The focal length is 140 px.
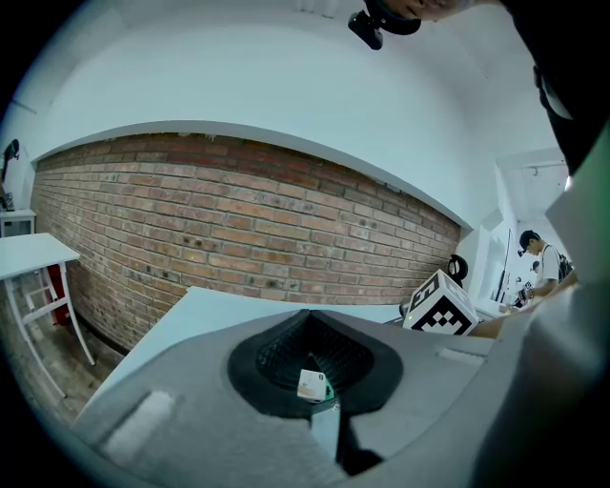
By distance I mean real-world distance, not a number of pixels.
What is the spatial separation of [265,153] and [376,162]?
46.0 centimetres

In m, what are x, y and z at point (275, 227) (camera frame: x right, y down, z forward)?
(-0.126, -0.057, 0.582)

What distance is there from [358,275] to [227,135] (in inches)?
34.22

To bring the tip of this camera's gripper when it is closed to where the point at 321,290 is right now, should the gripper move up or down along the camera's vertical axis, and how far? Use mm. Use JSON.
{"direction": "down", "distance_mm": 179}

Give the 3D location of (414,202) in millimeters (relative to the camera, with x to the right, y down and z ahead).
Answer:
(658, -236, 743)

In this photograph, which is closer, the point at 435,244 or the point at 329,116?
the point at 329,116

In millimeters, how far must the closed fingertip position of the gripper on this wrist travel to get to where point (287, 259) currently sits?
504

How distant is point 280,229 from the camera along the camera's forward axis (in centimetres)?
58.8

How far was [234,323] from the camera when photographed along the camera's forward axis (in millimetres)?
404

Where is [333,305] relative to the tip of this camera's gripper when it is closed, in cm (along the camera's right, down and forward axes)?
(12.4, 26.7, 56.2)

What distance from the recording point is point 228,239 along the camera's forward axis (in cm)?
54.3

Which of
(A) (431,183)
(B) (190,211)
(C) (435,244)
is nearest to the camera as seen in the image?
(B) (190,211)

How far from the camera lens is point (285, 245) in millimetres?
598

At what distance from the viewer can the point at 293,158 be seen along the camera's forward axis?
0.568 metres

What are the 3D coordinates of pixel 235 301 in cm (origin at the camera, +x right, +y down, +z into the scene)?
(-28.6, 24.6, 52.4)

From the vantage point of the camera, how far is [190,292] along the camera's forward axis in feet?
1.577

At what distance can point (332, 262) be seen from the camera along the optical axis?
655 millimetres

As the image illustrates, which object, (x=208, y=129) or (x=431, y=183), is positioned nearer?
(x=208, y=129)

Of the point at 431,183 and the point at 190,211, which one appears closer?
the point at 190,211

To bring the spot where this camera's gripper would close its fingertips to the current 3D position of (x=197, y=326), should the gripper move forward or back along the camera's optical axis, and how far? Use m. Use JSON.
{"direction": "forward", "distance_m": 0.223}

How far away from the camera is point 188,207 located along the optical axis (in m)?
0.493

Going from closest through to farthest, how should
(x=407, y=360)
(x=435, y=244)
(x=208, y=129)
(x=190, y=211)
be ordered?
(x=407, y=360) < (x=208, y=129) < (x=190, y=211) < (x=435, y=244)

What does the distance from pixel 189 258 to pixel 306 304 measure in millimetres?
558

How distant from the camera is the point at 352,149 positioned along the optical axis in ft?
1.588

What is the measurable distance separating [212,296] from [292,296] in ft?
1.125

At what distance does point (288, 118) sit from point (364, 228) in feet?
1.886

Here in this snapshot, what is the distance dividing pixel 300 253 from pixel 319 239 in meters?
0.103
